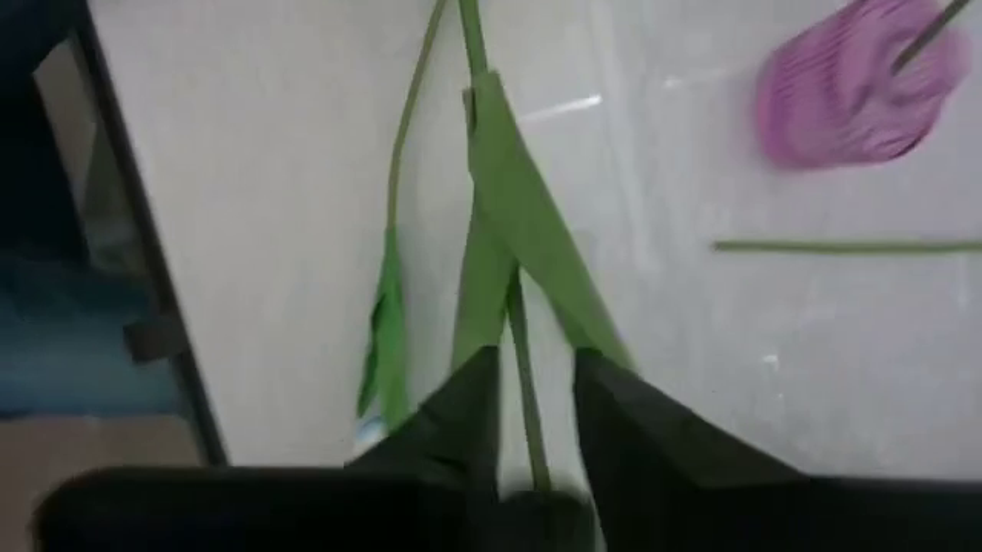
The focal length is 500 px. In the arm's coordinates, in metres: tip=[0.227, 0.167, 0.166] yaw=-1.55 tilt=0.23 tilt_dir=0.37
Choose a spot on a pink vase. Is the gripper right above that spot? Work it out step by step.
Pink vase: at (847, 114)
Where the gripper would land: (538, 268)
Gap right in the picture ≈ 0.121 m
Gap up in the picture ≈ 0.070 m
Picture right, in the arm's axes = (cos(yaw), sin(yaw)) = (cos(-1.55), sin(-1.55)) = (0.021, -1.000)
Picture up, in the arm's axes = (-sin(yaw), cos(yaw)) = (1.000, 0.021)
Move = gap right × picture right + gap up × picture up = 0.121 × (0.021, -1.000) + 0.070 × (1.000, 0.021) = (0.073, -0.120) m
Target = tip + move = (0.227, 0.167) + (0.073, -0.120) = (0.300, 0.047) m
Length of the move = √(0.073² + (-0.120)²) = 0.140 m
Lined up (within 0.02 m)? 0.140 ≥ 0.02, so no
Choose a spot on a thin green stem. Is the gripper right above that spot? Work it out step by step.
Thin green stem: at (731, 246)
Where the gripper would land: (538, 268)
Gap right in the picture ≈ 0.104 m
Gap up in the picture ≈ 0.012 m
Picture right, in the arm's axes = (cos(yaw), sin(yaw)) = (cos(-1.55), sin(-1.55)) = (0.021, -1.000)
Picture up, in the arm's axes = (-sin(yaw), cos(yaw)) = (1.000, 0.021)
Move = gap right × picture right + gap up × picture up = 0.104 × (0.021, -1.000) + 0.012 × (1.000, 0.021) = (0.014, -0.104) m
Target = tip + move = (0.227, 0.167) + (0.014, -0.104) = (0.241, 0.063) m
Length of the move = √(0.014² + (-0.104)²) = 0.105 m
Lined up (within 0.02 m)? 0.105 ≥ 0.02, so no
